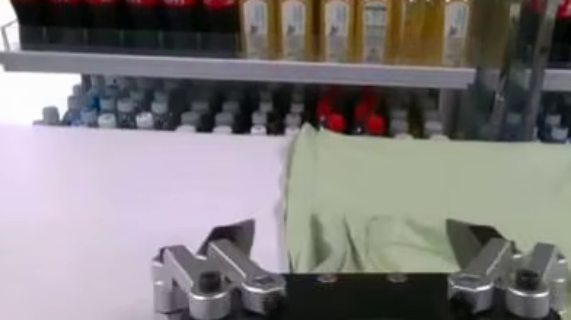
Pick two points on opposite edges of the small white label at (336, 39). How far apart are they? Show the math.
True size ≈ 11.0 cm
Opposite edges: (336, 0), (336, 61)
Size in the image = 61 − 0 = 61 px
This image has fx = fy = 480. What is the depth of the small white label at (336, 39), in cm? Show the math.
Distance from the camera = focal length × true size / size in the image = 480 × 11.0 / 61 = 86.6 cm
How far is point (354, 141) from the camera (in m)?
0.416
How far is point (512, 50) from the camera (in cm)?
77.3
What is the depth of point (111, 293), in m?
0.250
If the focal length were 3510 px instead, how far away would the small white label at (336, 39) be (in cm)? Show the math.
Distance from the camera = focal length × true size / size in the image = 3510 × 11.0 / 61 = 633.0 cm
